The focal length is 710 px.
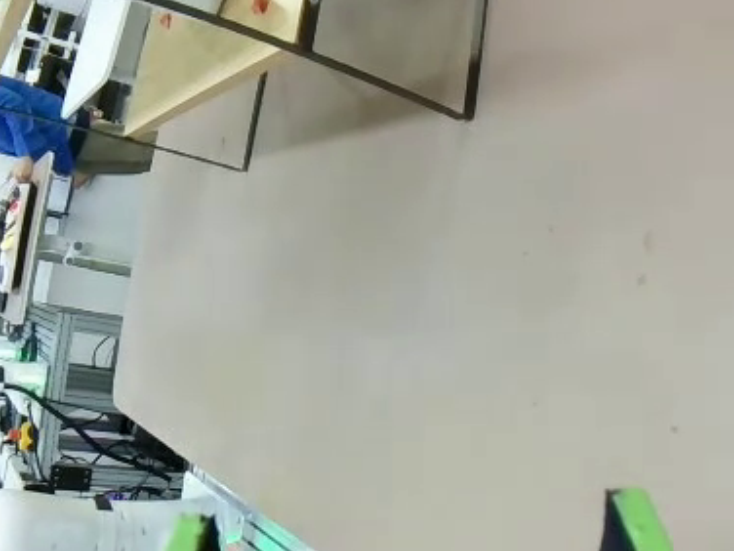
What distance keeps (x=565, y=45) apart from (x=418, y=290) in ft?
0.709

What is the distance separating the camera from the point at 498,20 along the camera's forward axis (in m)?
0.530

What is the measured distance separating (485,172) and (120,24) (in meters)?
1.478

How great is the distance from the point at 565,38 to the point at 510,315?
0.651 feet

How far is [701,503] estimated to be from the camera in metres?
0.336

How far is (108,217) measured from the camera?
9.086ft

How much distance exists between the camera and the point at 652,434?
36.9 centimetres

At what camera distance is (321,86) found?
0.735 metres

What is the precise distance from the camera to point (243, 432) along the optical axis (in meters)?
0.750

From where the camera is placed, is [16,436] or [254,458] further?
[16,436]

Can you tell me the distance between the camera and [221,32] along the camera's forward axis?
54.8cm

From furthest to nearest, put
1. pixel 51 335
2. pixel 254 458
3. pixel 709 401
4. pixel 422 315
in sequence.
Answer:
pixel 51 335
pixel 254 458
pixel 422 315
pixel 709 401

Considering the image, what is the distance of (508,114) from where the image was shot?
50.5 centimetres

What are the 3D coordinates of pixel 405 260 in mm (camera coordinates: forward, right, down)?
(576, 31, -12)

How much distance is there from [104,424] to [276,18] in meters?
2.290

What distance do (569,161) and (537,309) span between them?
0.328ft

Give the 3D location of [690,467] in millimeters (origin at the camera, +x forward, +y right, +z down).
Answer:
(346, 175, 100)

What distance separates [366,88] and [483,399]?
1.082ft

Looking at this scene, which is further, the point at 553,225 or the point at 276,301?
the point at 276,301

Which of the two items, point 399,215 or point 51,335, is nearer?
point 399,215

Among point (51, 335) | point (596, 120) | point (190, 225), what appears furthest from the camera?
point (51, 335)

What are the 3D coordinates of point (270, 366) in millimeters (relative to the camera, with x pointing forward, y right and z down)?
(720, -99, 93)

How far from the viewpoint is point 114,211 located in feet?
9.126
